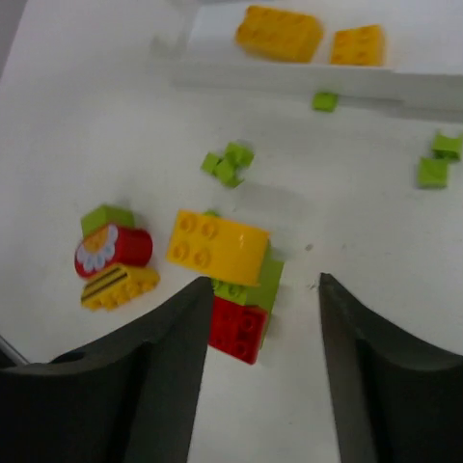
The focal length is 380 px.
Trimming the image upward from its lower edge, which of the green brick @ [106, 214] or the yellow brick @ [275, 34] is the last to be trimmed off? The yellow brick
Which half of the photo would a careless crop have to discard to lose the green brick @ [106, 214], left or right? Left
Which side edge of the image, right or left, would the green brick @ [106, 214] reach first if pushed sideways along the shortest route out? Left
